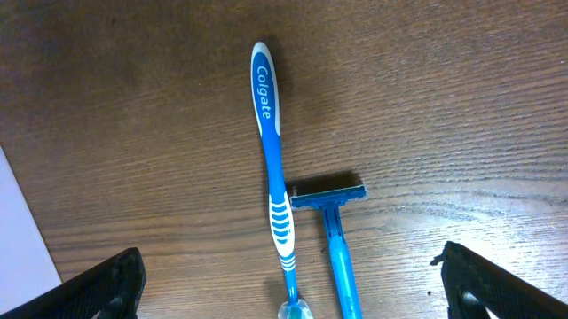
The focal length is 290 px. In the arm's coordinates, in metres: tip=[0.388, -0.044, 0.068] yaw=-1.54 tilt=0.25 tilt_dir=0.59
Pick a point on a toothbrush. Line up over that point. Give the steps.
Toothbrush: at (282, 226)
Going straight down, the gripper lands at: (298, 196)
Error right in the image ≈ -0.009 m
Error up in the image ≈ -0.017 m
Image right, in the arm's axes = (cos(yaw), sin(yaw)) = (cos(-1.54), sin(-1.54)) = (0.031, -1.000)
Image up, in the arm's axes = (-sin(yaw), cos(yaw)) = (1.000, 0.031)
Move = error right · image right + error up · image up = -0.009 · (0.031, -1.000) + (-0.017) · (1.000, 0.031) = (-0.017, 0.008) m
Goal = tip + move = (0.388, -0.044) + (-0.017, 0.008) = (0.371, -0.036) m
Length of the move = √((-0.017)² + 0.008²) = 0.019 m
Already lined up (within 0.02 m)? 0.019 < 0.02, so yes
